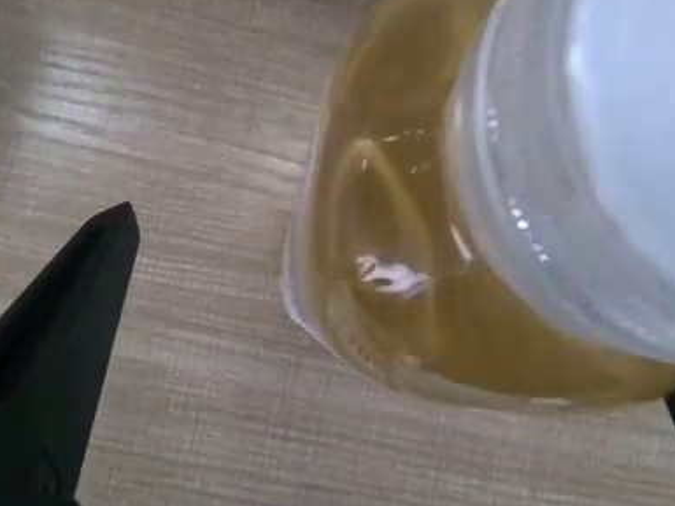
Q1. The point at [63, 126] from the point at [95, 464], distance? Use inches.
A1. Around 4.8 inches, point to point.

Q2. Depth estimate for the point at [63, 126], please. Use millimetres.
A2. Estimated at 207 millimetres.

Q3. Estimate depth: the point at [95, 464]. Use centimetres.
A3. The camera is 19.6 centimetres from the point at [95, 464].

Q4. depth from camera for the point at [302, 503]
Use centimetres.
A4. Maybe 20.6 centimetres.

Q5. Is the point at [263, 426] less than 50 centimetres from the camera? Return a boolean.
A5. True

